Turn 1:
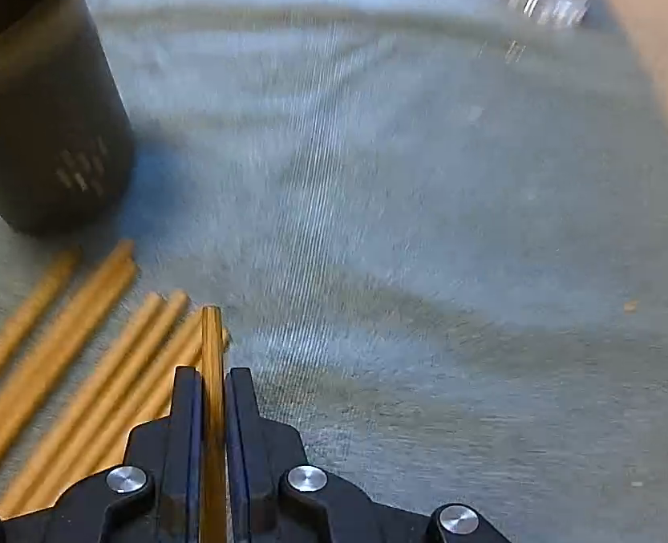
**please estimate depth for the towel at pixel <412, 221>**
around 198 millimeters

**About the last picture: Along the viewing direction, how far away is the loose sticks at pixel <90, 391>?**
around 153 millimeters

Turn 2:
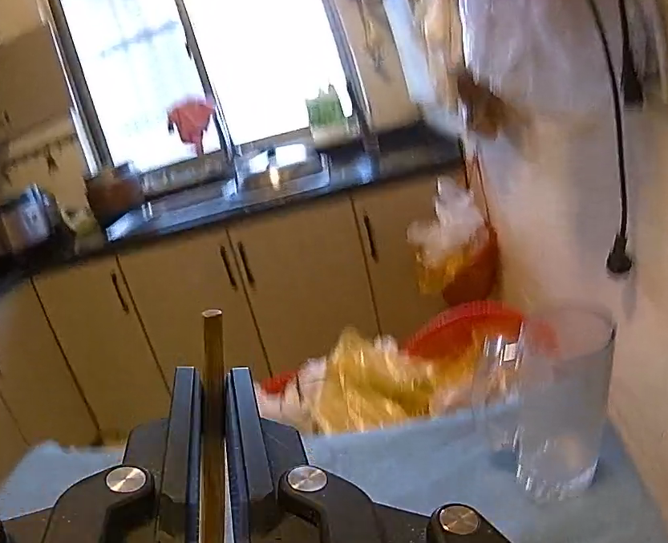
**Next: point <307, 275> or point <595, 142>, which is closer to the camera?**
point <595, 142>

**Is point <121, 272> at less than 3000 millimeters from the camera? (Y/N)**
Y

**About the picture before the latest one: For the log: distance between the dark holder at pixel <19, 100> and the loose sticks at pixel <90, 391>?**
around 102 millimeters

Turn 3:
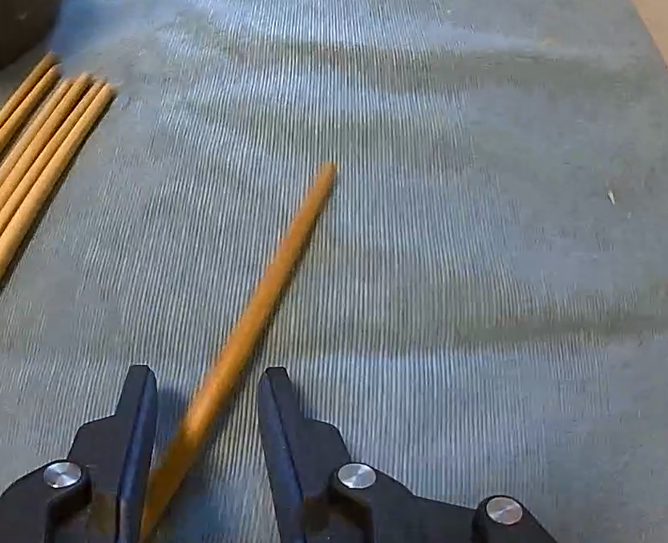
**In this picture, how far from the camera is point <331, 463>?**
around 88 millimeters

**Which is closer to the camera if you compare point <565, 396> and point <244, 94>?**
point <565, 396>

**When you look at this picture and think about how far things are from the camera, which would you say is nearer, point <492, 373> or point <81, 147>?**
point <492, 373>

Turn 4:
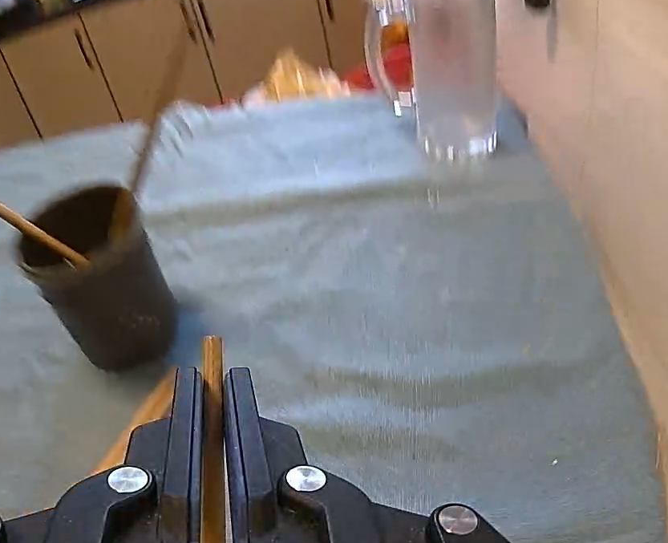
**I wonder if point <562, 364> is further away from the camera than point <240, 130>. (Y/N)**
N

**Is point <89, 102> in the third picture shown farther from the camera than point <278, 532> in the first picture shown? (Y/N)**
Y

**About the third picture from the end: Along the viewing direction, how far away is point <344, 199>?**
around 1334 millimeters

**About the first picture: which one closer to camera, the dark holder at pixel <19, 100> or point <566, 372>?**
the dark holder at pixel <19, 100>

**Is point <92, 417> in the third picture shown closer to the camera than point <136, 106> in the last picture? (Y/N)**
Y

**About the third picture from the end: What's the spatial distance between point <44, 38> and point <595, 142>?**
around 1973 millimeters

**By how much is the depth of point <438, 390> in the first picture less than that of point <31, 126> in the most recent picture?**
1289 millimeters

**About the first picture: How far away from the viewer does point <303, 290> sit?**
around 181 millimeters

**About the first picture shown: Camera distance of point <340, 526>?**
around 68 millimeters

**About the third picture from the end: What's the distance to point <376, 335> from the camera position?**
around 1486 millimeters

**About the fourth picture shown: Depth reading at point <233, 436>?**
around 92 millimeters

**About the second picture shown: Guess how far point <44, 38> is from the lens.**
around 1590 millimeters

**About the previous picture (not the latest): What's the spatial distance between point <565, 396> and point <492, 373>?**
around 24 millimeters

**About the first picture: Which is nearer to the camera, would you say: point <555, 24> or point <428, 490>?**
point <428, 490>

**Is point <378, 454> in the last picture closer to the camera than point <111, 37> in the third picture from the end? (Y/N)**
Y

